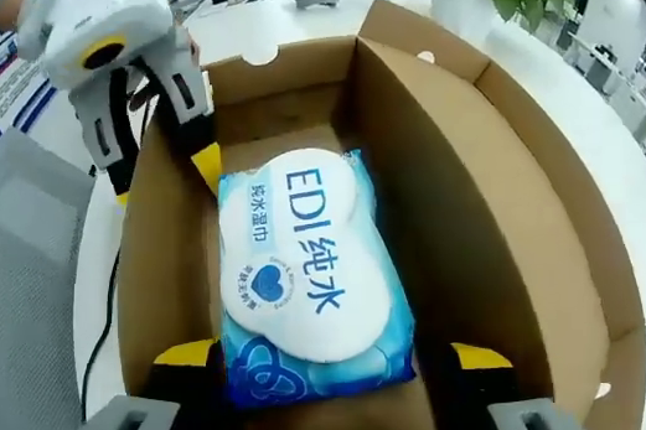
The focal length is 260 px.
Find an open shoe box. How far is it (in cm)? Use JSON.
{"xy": [504, 212], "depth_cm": 9.0}
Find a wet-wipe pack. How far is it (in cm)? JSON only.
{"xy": [311, 280], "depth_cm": 10.7}
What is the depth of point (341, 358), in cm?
9.4
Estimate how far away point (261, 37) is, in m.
0.37
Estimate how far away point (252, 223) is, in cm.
12.1
